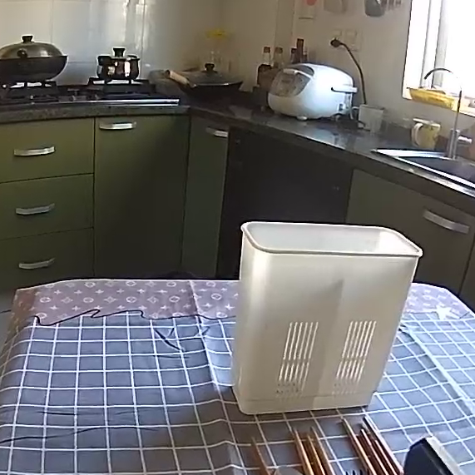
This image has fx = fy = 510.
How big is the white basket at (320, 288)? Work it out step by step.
True size ≈ 16.2 cm
Edge pixels: (320, 407), (332, 225)
Size in the image = √((332 - 320)² + (407 - 225)²) = 182 px
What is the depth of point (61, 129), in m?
1.725
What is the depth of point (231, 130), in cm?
172.2
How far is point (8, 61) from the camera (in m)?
1.677
